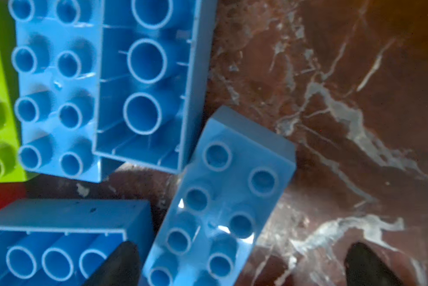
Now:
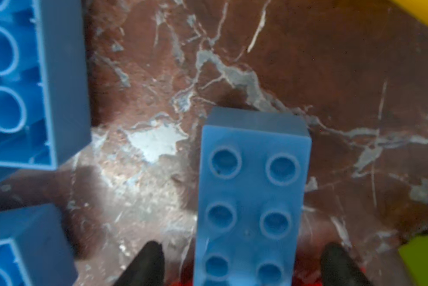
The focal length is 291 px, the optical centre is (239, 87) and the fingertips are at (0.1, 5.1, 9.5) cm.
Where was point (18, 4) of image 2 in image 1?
[172, 24]
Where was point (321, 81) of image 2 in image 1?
[424, 129]
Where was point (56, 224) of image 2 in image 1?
[149, 220]
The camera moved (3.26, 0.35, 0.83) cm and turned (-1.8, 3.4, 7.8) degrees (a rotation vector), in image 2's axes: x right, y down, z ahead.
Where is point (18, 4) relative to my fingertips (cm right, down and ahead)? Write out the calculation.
Same point in image 1: (172, 24)
Lens distortion: small
With the camera's turn undone = (172, 24) rotated by (1.8, -3.4, -7.8) degrees = (144, 24)
Parallax in x = 144 - 18 = 126 px
Pixels from centre = 144 - 239 = -95 px
Depth = (focal length * move right - pixels from centre * move ahead) / parallax = (291 * 3.26 - (-95) * 0.83) / 126 = (948.66 - (-78.85)) / 126 = 1027.51 / 126 = 8.2 cm
Right of the camera = (x - centre x) * depth / focal length = (18 - 239) * 8.2 / 291 = -6.2 cm
Down from the camera = (y - centre y) * depth / focal length = (4 - 87) * 8.2 / 291 = -2.3 cm
From the fingertips = (right, down, depth) - fingertips = (-6.2, -2.3, 8.2) - (0.1, 5.1, 9.5) = (-6.3, -7.4, -1.3) cm
Between the fingers? no
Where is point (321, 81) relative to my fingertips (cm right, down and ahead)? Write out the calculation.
Same point in image 1: (424, 129)
Lens distortion: small
With the camera's turn undone = (424, 129) rotated by (1.8, -3.4, -7.8) degrees = (403, 95)
Parallax in x = 403 - 321 = 82 px
Pixels from centre = 403 - 239 = 164 px
Depth = (focal length * move right - pixels from centre * move ahead) / parallax = (291 * 3.26 - 164 * 0.83) / 82 = (948.66 - 136.12) / 82 = 812.54 / 82 = 9.9 cm
Right of the camera = (x - centre x) * depth / focal length = (321 - 239) * 9.9 / 291 = 2.8 cm
Down from the camera = (y - centre y) * depth / focal length = (81 - 87) * 9.9 / 291 = -0.2 cm
From the fingertips = (right, down, depth) - fingertips = (2.8, -0.2, 9.9) - (0.1, 5.1, 9.5) = (2.7, -5.3, 0.4) cm
Between the fingers? no
